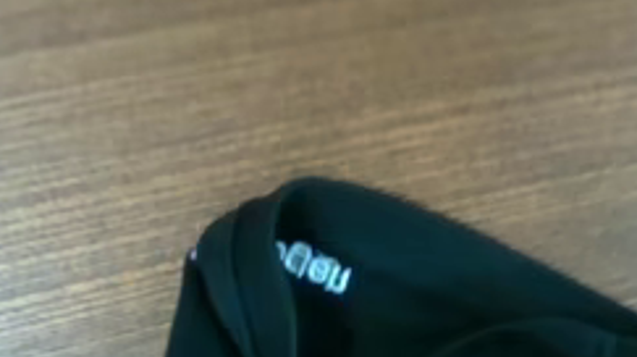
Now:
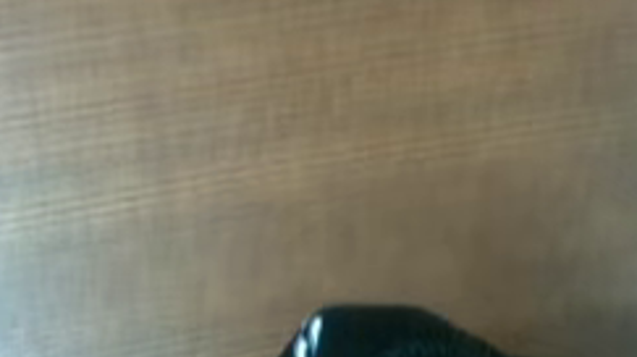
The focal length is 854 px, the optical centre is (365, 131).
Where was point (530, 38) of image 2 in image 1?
[406, 152]
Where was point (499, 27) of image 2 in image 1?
[380, 146]
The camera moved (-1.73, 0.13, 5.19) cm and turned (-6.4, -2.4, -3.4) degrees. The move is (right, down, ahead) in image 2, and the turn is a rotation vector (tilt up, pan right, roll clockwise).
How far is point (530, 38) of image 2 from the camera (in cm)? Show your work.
Same point in image 1: (406, 152)
Lens distortion: small
Corrected for the turn = (406, 152) rotated by (6.4, 2.4, 3.4) degrees = (444, 60)
Disparity in x = 444 - 530 = -86 px
Pixels from centre = 444 - 365 = 79 px
Depth = (focal length · move right - pixels from centre · move ahead) / disparity = (854 · (-1.73) - 79 · 5.19) / (-86) = (-1477.42 - 410.01) / (-86) = -1887.43 / (-86) = 21.9 cm
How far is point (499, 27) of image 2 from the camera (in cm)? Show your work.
Same point in image 1: (380, 146)
Lens distortion: small
Corrected for the turn = (380, 146) rotated by (6.4, 2.4, 3.4) degrees = (418, 52)
Disparity in x = 418 - 499 = -81 px
Pixels from centre = 418 - 365 = 53 px
Depth = (focal length · move right - pixels from centre · move ahead) / disparity = (854 · (-1.73) - 53 · 5.19) / (-81) = (-1477.42 - 275.07) / (-81) = -1752.49 / (-81) = 21.6 cm
